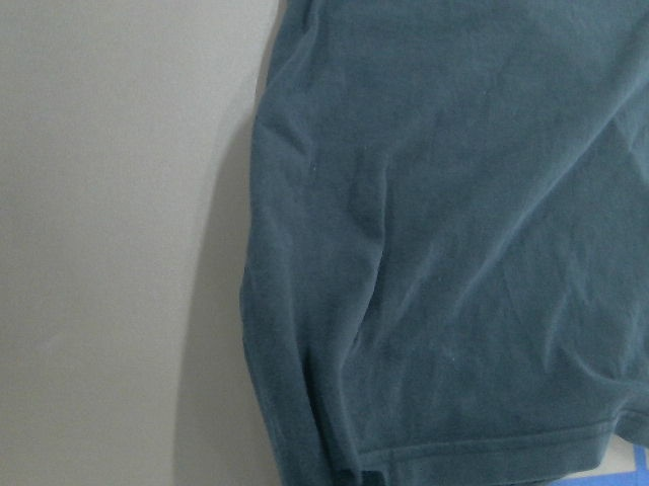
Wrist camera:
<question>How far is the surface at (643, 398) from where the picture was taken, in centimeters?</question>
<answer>Around 28.3 centimeters.</answer>
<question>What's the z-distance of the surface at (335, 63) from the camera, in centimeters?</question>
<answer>Around 26.3 centimeters.</answer>
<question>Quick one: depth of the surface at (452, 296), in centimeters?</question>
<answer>Around 25.9 centimeters.</answer>
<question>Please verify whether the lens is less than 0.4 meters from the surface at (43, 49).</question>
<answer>yes</answer>
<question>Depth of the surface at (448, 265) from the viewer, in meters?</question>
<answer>The camera is 0.262 meters from the surface at (448, 265).</answer>
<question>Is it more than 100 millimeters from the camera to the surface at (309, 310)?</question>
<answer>yes</answer>
